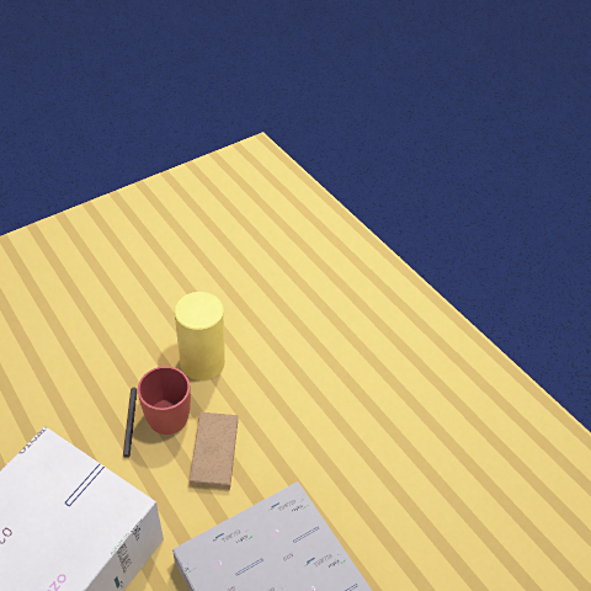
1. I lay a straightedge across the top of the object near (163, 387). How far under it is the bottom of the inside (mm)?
48 mm
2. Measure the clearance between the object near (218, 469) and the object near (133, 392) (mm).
59 mm
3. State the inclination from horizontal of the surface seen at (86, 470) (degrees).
0°
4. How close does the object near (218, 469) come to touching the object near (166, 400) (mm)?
10 mm
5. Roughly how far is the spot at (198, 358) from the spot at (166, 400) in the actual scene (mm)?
54 mm
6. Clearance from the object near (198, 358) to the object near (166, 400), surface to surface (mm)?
25 mm
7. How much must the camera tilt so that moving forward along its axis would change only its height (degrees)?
41°
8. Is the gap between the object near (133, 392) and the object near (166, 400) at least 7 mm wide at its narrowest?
Yes
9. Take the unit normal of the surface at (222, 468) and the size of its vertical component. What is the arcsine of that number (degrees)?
90°
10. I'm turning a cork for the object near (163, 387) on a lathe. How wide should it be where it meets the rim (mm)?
44 mm
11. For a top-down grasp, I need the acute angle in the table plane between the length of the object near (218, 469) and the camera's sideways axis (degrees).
87°
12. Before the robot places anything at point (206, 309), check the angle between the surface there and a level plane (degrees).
0°
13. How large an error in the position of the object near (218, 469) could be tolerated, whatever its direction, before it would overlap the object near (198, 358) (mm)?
42 mm
